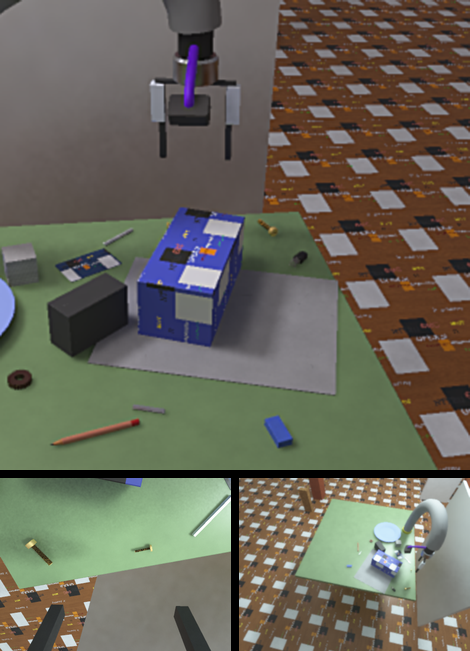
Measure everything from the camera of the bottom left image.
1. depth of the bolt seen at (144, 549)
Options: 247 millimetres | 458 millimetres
247 millimetres
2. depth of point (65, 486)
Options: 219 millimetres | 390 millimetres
219 millimetres
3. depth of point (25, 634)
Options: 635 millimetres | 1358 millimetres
1358 millimetres
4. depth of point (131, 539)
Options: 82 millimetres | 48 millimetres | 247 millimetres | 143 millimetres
247 millimetres
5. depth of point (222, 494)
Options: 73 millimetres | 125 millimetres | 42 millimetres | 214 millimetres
214 millimetres
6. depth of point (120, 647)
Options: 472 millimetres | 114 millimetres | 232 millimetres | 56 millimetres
472 millimetres
